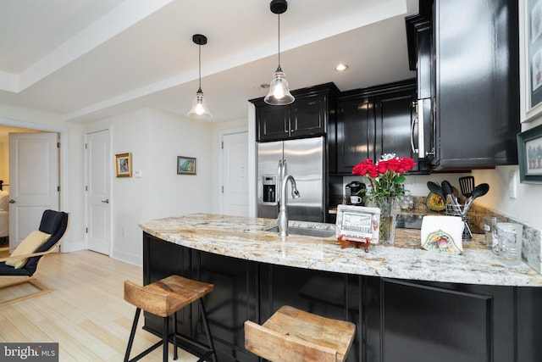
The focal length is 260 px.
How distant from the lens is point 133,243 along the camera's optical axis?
3.91m

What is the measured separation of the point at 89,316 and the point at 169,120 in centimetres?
276

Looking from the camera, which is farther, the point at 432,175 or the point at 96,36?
the point at 432,175

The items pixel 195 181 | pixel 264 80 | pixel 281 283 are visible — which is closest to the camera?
pixel 281 283

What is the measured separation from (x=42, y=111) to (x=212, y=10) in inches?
162

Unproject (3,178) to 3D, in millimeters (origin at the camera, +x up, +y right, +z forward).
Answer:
(65, -6836, 6582)

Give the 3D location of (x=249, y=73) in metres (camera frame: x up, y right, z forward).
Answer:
(1.10, -0.22, 2.63)

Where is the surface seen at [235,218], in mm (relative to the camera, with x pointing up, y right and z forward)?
(-336, -325, 2322)

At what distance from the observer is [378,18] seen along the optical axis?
176 cm

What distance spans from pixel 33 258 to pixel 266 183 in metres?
2.71

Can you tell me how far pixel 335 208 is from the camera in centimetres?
318

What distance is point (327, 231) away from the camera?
6.09 feet

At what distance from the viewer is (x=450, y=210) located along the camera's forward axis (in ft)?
5.26

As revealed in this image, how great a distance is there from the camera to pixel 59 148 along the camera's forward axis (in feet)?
14.7

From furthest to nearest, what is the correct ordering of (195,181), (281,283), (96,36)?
(195,181) → (96,36) → (281,283)

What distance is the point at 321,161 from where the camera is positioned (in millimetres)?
3004

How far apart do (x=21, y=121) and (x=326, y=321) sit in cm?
529

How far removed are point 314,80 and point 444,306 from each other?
2.39 m

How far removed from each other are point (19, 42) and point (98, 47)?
1.05 m

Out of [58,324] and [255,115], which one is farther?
[255,115]

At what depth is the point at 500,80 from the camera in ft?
3.96

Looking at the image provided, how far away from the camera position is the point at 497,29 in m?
1.22

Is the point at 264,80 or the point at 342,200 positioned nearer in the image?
the point at 264,80
